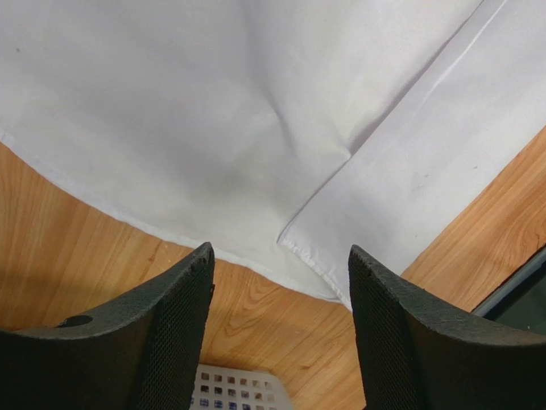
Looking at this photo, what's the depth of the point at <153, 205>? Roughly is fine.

24 cm

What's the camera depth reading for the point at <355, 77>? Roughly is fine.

21 cm

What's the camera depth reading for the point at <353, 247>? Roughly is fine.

16 cm

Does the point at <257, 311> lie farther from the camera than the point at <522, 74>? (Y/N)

Y

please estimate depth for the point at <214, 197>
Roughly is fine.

24 cm

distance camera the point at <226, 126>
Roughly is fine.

22 cm

